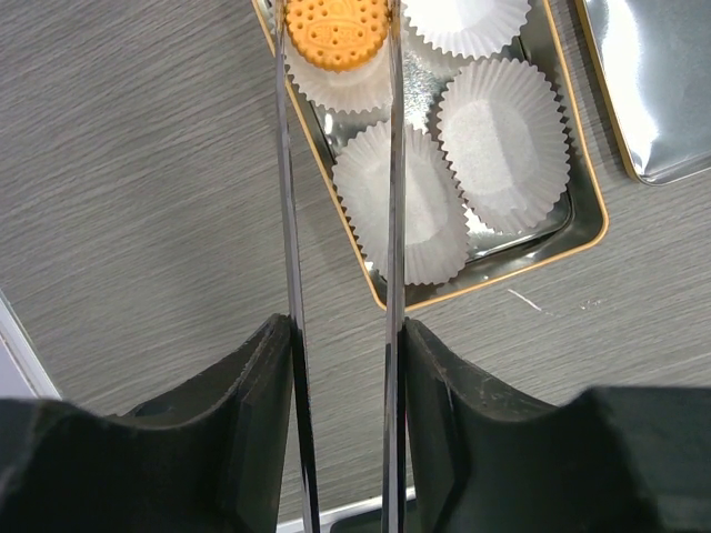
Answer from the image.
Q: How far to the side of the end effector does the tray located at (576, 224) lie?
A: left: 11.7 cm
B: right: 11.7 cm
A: B: right: 11.7 cm
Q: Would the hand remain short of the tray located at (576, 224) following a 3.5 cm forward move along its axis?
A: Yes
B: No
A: A: Yes
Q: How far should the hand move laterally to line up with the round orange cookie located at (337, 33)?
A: Left: 0.5 cm
